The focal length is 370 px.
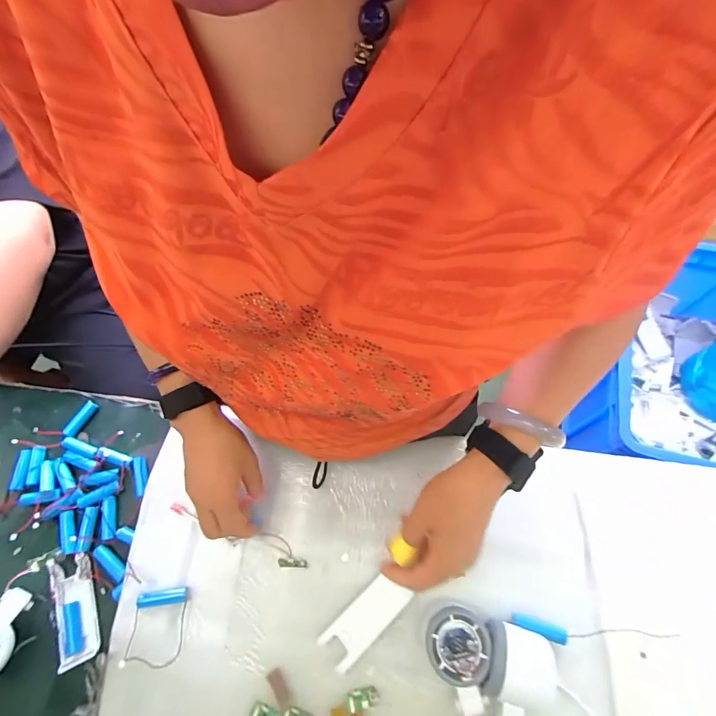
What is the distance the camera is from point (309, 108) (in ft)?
0.49

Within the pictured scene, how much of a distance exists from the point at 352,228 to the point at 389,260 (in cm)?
2.4

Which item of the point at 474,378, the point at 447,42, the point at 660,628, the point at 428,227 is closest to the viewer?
the point at 447,42

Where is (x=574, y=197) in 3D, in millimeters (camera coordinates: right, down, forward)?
(83, -62, 144)

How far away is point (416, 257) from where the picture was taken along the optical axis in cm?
17.2

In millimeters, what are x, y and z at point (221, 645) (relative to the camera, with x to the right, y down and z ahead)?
(-141, 298, 388)

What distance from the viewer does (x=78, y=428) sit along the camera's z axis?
1.634ft

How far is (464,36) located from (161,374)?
36.6cm

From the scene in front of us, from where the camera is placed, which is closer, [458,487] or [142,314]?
[142,314]

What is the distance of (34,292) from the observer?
0.55 metres

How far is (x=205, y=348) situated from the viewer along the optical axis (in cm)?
23.8

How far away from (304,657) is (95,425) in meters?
0.39

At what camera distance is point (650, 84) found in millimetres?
118

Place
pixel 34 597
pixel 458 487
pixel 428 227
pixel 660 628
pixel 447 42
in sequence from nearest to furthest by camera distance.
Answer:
pixel 447 42 → pixel 428 227 → pixel 458 487 → pixel 660 628 → pixel 34 597

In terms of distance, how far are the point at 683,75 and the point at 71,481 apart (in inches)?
24.50

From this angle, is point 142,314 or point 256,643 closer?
point 142,314

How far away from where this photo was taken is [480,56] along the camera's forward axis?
12.3 centimetres

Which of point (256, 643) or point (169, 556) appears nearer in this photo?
point (256, 643)

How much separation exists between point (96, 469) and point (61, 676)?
0.21m

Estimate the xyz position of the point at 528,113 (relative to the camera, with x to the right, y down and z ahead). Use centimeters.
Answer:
(5.7, -8.2, 12.6)

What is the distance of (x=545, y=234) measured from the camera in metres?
0.15

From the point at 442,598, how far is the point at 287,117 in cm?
43.9

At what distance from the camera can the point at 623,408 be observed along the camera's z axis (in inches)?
21.48
